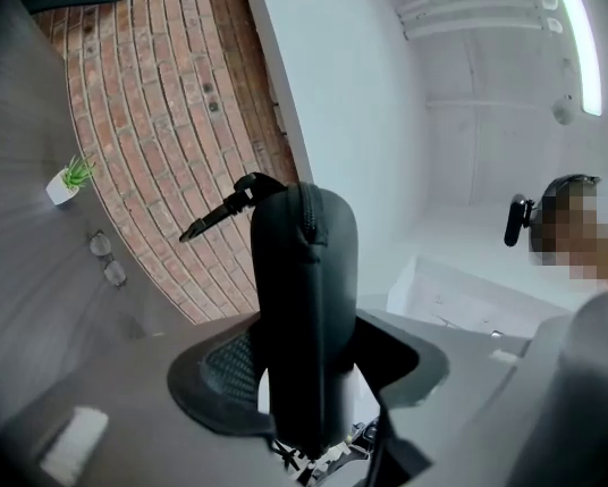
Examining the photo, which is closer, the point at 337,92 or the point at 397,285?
the point at 337,92

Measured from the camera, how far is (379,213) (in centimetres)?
99.1

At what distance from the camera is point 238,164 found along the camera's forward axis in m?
0.55

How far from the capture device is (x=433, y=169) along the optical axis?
4.989 ft

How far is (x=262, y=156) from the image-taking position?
0.59m

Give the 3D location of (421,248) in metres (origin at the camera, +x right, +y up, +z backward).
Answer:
(0.962, -0.052, -1.239)

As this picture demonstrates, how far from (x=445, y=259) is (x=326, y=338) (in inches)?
56.62

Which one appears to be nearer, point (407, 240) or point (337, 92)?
point (337, 92)

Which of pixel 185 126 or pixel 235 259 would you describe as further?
pixel 235 259

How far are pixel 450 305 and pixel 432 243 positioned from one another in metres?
1.83

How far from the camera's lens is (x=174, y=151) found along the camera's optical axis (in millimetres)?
408

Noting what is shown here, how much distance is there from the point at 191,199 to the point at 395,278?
1104mm

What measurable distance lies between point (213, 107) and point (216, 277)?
61.0cm

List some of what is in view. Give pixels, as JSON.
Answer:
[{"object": "thin zipper pull cord", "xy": [219, 210]}, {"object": "case", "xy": [304, 280]}]

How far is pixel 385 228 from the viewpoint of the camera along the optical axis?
1.10 metres

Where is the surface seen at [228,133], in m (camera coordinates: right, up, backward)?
(-0.259, 0.367, -0.486)

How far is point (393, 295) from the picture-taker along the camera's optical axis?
0.99 meters

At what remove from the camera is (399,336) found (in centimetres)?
7.3
